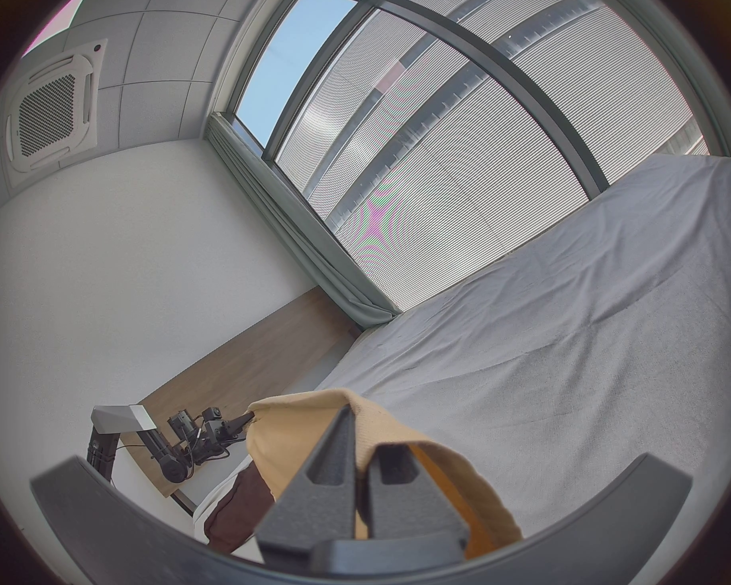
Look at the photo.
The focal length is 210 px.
Which of the point at (205, 171) and the point at (453, 267) is the camera farther from? the point at (205, 171)
is the camera less than 160 centimetres away from the point at (185, 322) yep
i need the depth for the point at (286, 296)
Don't use digits. one hundred twenty-eight centimetres
How far is it from the point at (185, 322) over to the point at (258, 241)? Don't use digits. seventy-three centimetres
How far away from the viewer does the point at (258, 241) sit? Don't use digits. one hundred thirty-three centimetres
Can you measure the point at (286, 296) to the point at (205, 171)? Don't use digits. one hundred thirty centimetres
